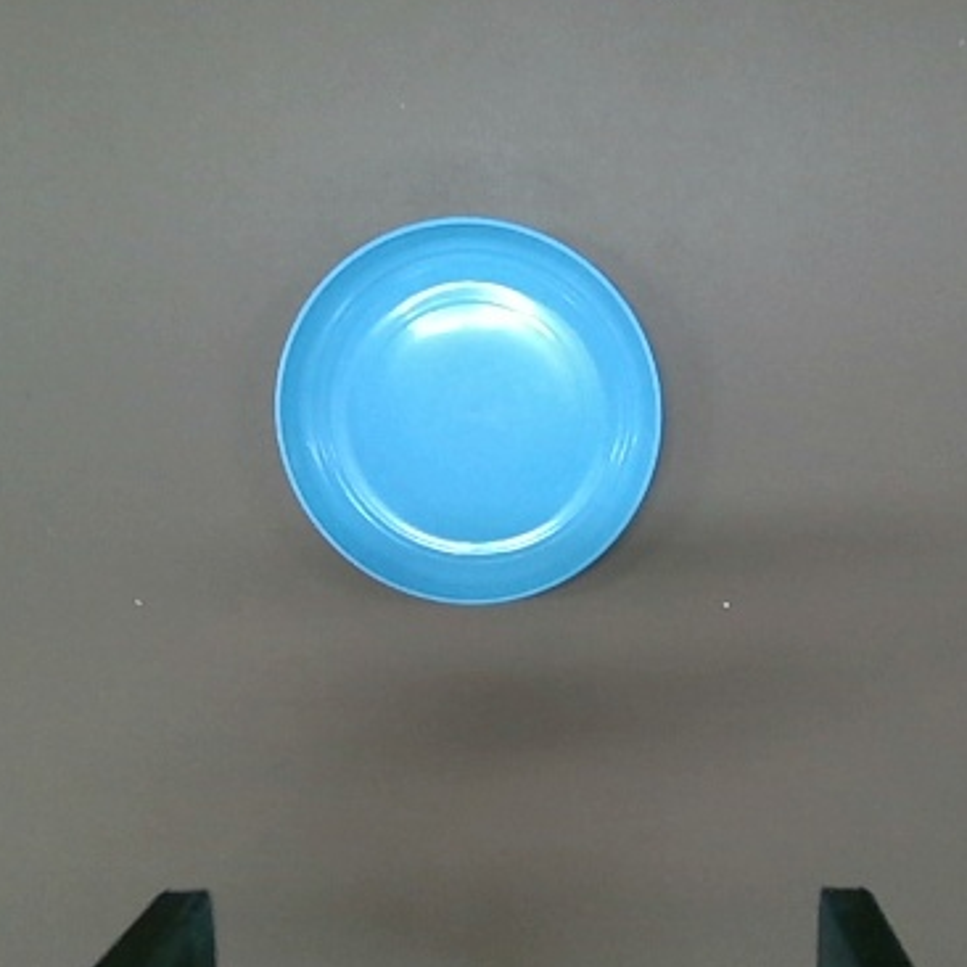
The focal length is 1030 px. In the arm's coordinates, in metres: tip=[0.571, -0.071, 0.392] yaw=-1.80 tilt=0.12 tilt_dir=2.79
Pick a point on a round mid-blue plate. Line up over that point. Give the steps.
Round mid-blue plate: at (466, 381)
Going straight down, the gripper lands at: (575, 489)
Error right in the image: about -0.056 m
Error up in the image: about 0.058 m
Image right, in the arm's axes = (cos(yaw), sin(yaw)) = (cos(-1.80), sin(-1.80)) = (-0.227, -0.974)
Image up, in the arm's axes = (-sin(yaw), cos(yaw)) = (0.974, -0.227)
Move = error right * image right + error up * image up = -0.056 * (-0.227, -0.974) + 0.058 * (0.974, -0.227) = (0.069, 0.041) m
Goal = tip + move = (0.571, -0.071) + (0.069, 0.041) = (0.640, -0.030) m
Length of the move = sqrt(0.069^2 + 0.041^2) = 0.080 m
Already lined up (within 0.02 m)? 0.080 >= 0.02, so no
